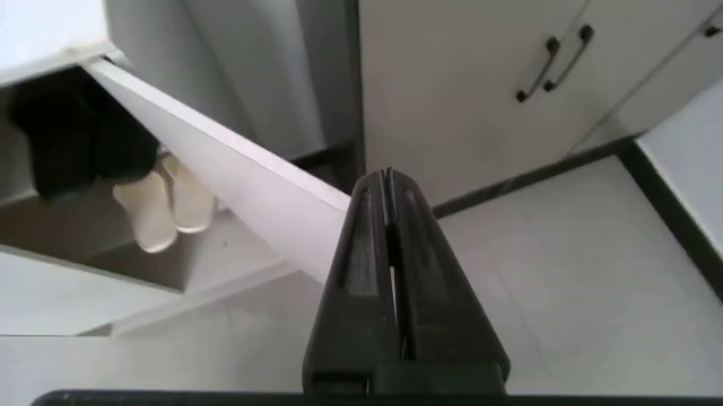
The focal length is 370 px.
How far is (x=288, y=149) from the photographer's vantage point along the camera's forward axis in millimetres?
1031

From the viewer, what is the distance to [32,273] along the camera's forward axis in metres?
0.540

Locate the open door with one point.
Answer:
(226,158)

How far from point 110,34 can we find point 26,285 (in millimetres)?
525

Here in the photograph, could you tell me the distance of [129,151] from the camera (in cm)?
48.3

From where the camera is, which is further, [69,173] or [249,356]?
[249,356]

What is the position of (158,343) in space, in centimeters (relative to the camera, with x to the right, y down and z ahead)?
(-55.7, 39.4, 102.1)

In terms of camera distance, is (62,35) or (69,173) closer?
(62,35)

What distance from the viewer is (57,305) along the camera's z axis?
0.685 metres

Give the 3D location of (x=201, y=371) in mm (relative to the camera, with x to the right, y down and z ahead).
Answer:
(-415, 448, 968)

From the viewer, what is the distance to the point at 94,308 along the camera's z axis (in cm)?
78.0

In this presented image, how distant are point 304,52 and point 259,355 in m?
0.764

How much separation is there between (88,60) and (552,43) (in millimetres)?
459

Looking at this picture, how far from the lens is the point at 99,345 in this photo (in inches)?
40.76

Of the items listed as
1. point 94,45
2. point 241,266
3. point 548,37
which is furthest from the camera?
point 241,266

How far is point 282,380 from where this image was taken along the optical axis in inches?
37.50

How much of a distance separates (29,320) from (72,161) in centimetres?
44.7

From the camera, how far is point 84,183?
474mm
